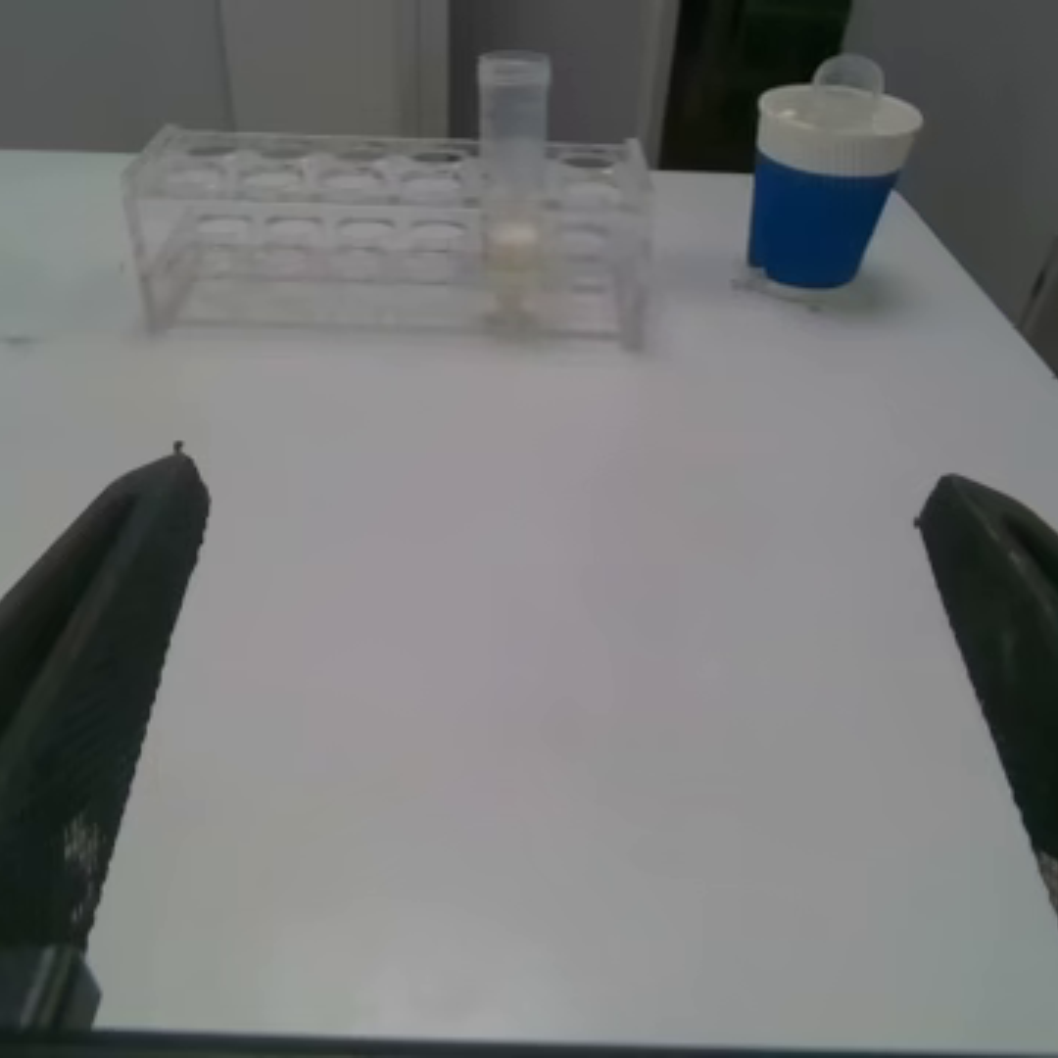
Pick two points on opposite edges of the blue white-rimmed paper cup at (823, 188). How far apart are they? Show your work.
Real span ≈ 6.3 cm
Edges: (756, 183), (888, 193)
Span in pixels = √((888 − 756)² + (193 − 183)²) = 132 px
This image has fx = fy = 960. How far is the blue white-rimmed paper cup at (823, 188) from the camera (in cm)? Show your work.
Distance from the camera = focal length × real span ÷ span in pixels = 960 × 6.3 ÷ 132 = 45.8 cm
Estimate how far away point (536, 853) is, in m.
0.251
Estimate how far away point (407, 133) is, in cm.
106.0
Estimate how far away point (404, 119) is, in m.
1.050
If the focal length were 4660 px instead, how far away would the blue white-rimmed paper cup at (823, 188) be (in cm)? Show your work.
Distance from the camera = focal length × real span ÷ span in pixels = 4660 × 6.3 ÷ 132 = 222.4 cm
